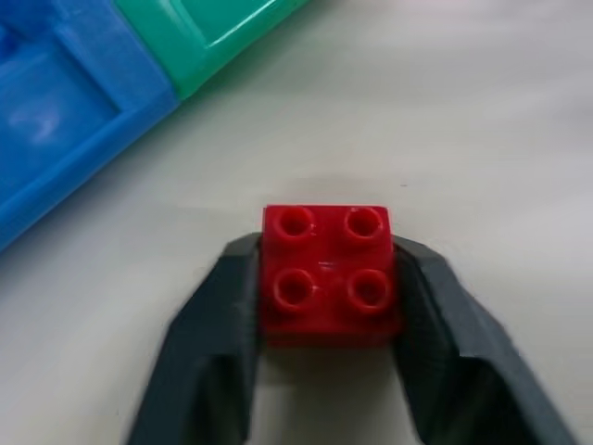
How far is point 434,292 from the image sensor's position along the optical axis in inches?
2.75

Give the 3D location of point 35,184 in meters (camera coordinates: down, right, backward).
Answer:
(-0.010, -0.062, -0.086)

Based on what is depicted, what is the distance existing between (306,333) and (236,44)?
0.091 metres

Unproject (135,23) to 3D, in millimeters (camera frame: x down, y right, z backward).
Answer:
(-54, -43, -97)

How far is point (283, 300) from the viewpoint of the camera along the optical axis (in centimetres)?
8.2

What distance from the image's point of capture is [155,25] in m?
0.099

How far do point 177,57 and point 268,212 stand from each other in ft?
0.173

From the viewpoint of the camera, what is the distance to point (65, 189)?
93 mm

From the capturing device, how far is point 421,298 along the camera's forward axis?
72 millimetres

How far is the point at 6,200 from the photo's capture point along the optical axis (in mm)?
84

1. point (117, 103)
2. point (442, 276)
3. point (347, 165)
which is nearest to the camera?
point (442, 276)

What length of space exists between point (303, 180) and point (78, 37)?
70 mm

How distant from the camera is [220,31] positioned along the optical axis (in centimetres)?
11.0

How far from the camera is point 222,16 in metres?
0.111

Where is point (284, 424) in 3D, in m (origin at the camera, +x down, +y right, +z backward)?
(0.047, -0.003, -0.085)

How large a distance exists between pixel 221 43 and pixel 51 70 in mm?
47

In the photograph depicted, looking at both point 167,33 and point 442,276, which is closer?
point 442,276

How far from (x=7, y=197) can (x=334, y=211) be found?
78 mm

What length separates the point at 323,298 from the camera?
84 millimetres

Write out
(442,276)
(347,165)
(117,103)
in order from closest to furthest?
(442,276) → (117,103) → (347,165)

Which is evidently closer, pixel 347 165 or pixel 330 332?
pixel 330 332

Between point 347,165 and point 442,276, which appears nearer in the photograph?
point 442,276
